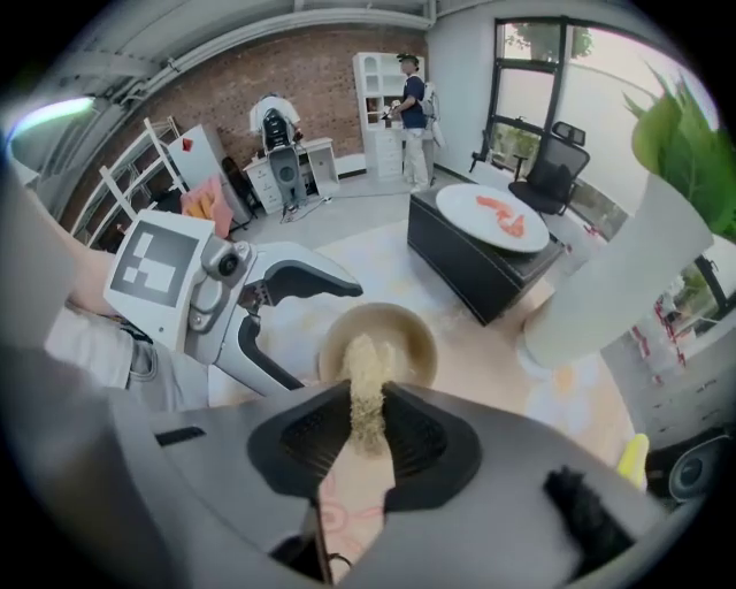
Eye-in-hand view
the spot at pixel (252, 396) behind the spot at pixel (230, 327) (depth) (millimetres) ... 80
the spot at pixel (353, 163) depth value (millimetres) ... 2504
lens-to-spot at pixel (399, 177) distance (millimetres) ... 2448
